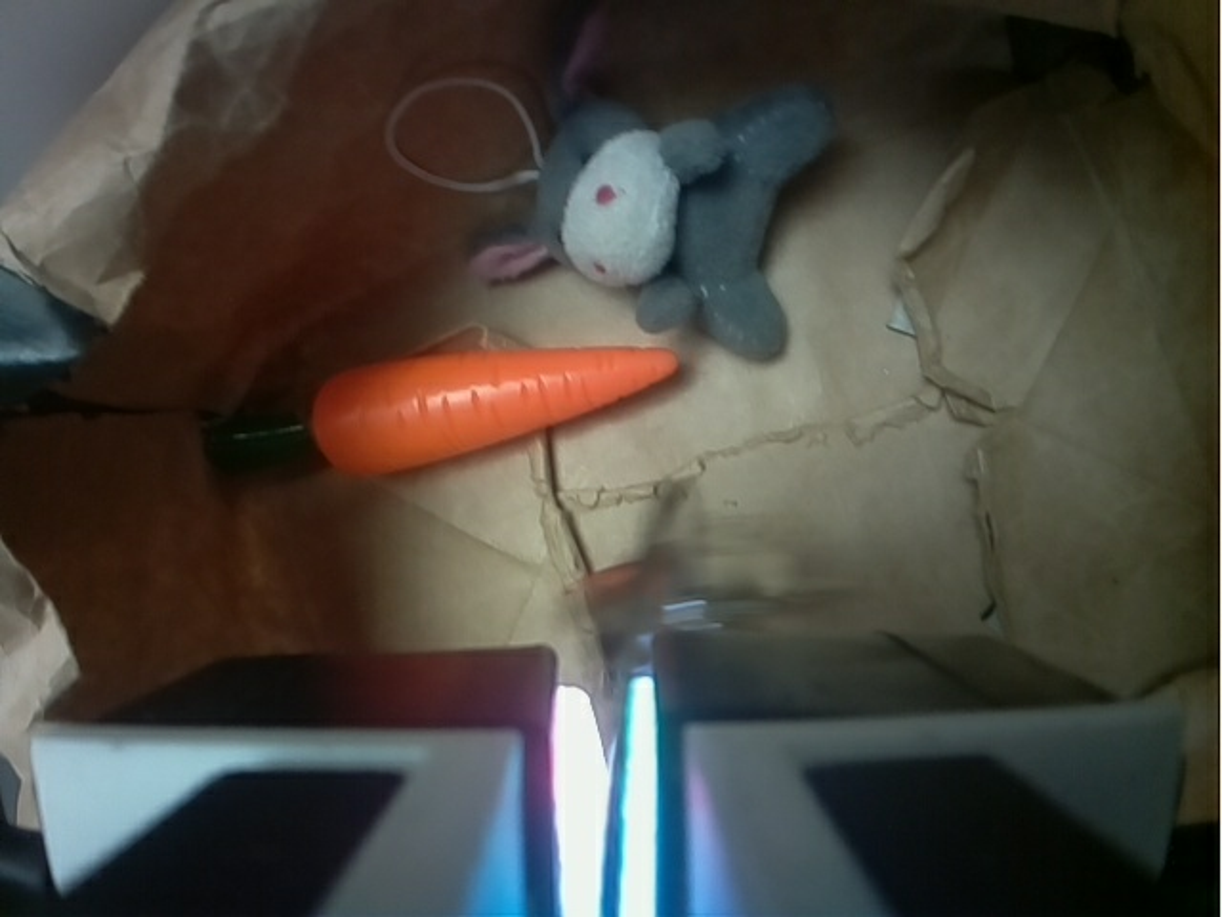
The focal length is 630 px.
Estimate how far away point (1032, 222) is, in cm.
14.3
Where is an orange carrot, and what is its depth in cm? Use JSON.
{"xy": [401, 415], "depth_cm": 16.0}
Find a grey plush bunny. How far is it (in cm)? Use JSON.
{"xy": [659, 211], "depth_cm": 13.1}
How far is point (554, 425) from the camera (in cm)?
17.6
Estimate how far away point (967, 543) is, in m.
0.15
